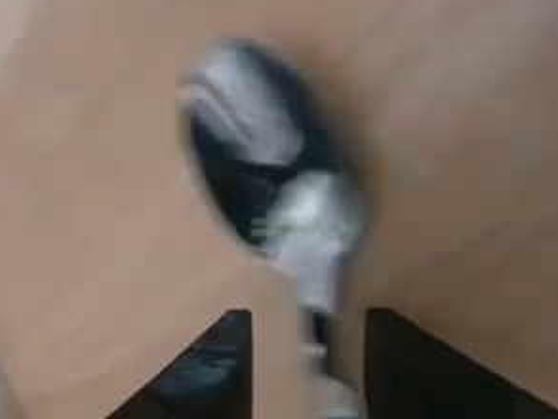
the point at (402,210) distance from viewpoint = 4 inches.
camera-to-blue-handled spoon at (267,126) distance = 4 inches.
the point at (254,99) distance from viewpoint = 4 inches.
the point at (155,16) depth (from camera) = 5 inches.
